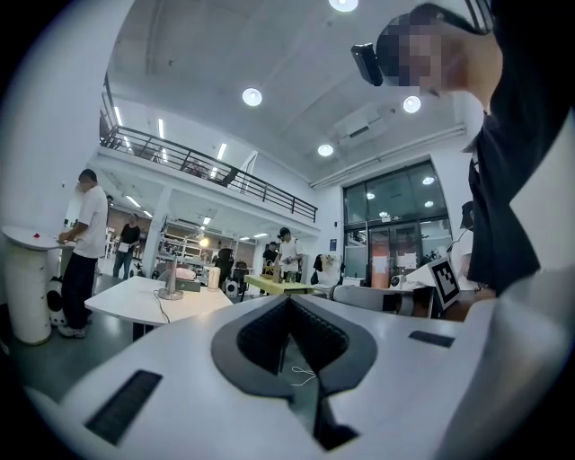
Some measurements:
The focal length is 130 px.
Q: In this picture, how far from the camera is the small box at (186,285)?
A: 0.77 m.
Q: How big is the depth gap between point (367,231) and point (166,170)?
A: 1.83 m.
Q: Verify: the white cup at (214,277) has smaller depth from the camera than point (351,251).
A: Yep.
